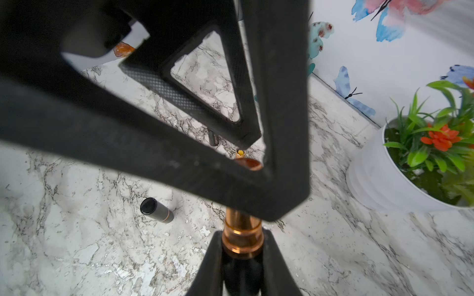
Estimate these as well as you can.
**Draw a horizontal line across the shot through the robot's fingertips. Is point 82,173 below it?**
No.

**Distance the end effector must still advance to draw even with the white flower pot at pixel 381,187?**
125mm from the fingertips.

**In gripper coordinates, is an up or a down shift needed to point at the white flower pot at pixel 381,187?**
Shift down.

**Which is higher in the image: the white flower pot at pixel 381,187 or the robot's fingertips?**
In the image, the white flower pot at pixel 381,187 appears higher than the robot's fingertips.

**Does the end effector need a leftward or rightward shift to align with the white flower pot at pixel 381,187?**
Easy: right.

